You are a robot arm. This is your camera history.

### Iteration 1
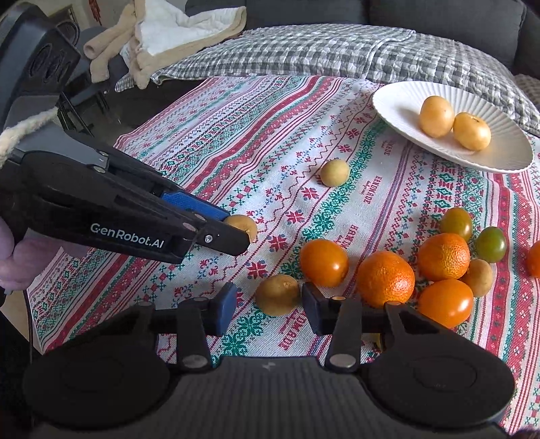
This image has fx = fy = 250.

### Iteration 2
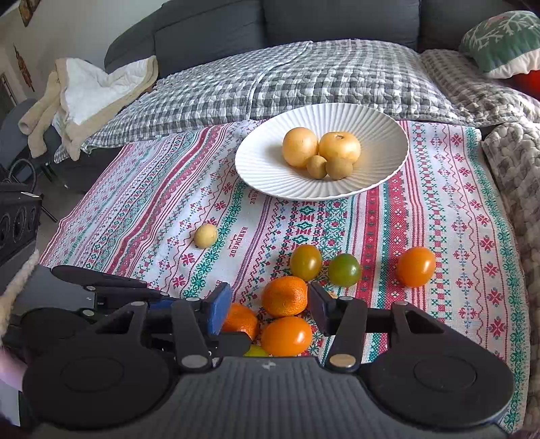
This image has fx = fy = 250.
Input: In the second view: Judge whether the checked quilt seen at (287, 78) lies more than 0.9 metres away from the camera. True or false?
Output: false
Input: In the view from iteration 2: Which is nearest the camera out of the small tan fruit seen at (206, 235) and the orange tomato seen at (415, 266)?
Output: orange tomato
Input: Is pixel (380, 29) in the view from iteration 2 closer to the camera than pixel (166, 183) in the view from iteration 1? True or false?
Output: false
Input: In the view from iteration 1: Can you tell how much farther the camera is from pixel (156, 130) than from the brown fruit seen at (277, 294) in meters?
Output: 0.27
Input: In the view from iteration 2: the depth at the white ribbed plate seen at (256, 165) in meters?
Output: 0.30
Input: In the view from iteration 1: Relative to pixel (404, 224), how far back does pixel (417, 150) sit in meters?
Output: 0.04
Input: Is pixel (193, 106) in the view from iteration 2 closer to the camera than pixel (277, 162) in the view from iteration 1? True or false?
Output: false
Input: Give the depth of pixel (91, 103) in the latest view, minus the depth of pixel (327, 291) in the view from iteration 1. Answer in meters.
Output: 0.72
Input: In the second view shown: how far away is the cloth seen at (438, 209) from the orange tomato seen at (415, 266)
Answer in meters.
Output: 0.08
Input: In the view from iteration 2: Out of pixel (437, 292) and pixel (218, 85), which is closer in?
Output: pixel (437, 292)
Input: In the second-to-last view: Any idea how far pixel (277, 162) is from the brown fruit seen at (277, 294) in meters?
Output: 0.15
